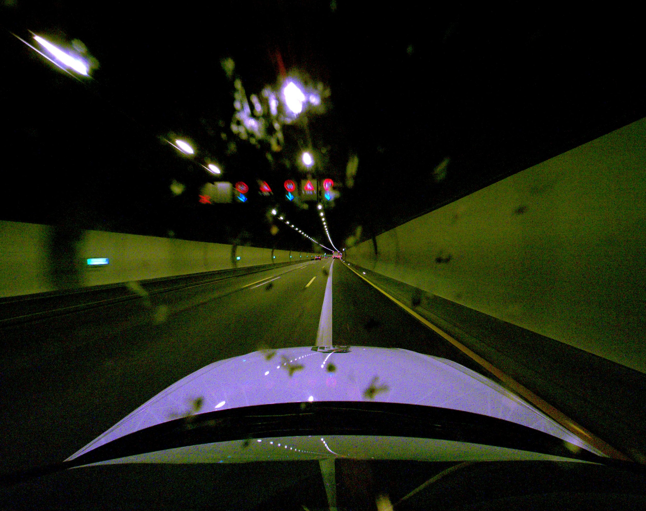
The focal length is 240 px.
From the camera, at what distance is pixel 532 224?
465 cm

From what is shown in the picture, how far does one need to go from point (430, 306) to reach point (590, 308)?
10.9ft

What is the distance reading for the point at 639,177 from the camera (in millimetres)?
2990

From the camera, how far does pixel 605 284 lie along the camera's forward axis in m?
3.35

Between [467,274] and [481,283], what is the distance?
0.70 metres

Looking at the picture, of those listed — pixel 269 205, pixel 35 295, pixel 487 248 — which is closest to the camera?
pixel 487 248

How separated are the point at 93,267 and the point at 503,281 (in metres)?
18.2

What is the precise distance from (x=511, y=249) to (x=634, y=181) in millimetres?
2314

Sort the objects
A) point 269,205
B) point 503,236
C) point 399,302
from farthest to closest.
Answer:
1. point 269,205
2. point 399,302
3. point 503,236

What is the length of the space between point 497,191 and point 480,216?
2.87ft

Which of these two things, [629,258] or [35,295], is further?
[35,295]

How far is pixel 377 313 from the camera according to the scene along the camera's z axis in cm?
635

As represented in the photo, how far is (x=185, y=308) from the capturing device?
7.28m

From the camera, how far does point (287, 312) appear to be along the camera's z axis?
6624mm

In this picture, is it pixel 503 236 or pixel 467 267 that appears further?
pixel 467 267

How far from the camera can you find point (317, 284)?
43.8ft

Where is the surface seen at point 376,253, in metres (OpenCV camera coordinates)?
(4.29, -0.03, 21.05)

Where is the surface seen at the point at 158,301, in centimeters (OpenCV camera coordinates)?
(-617, 171, 881)

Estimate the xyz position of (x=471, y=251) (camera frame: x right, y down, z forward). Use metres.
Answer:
(4.00, -0.08, 6.70)

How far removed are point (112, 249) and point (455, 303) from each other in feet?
59.1

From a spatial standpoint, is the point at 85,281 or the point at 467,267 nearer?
the point at 467,267

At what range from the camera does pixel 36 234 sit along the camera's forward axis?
10474 mm

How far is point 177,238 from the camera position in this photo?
1977cm
